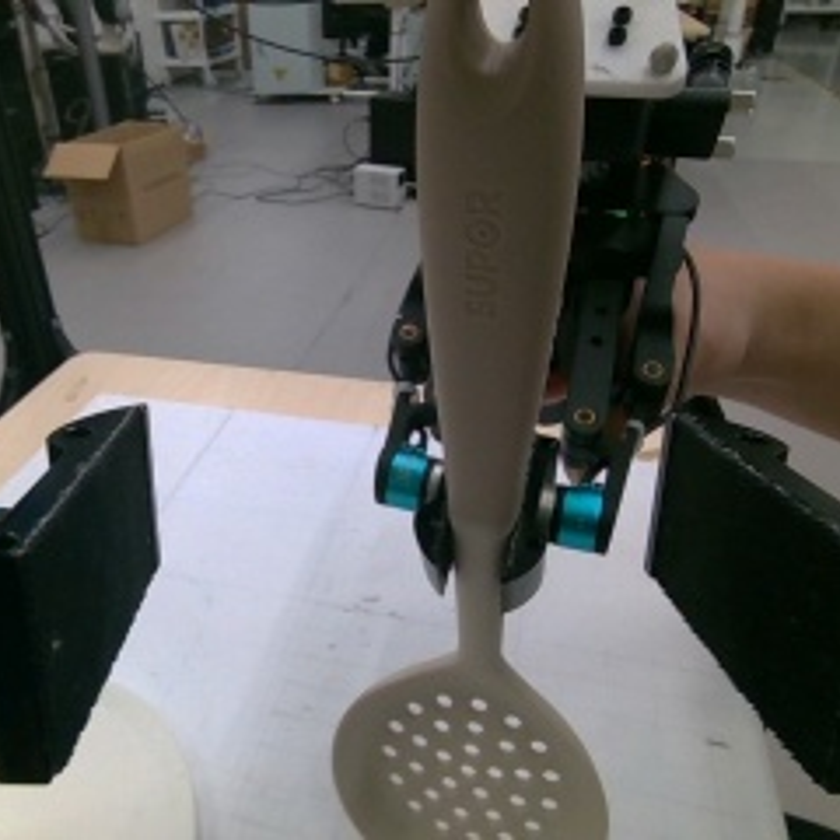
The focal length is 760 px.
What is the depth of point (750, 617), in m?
0.082
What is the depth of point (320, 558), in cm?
49.5
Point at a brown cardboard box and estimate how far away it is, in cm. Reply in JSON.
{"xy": [120, 166], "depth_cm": 268.9}
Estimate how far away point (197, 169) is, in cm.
368.7
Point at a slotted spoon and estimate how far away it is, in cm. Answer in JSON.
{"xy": [460, 754], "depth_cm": 20.4}
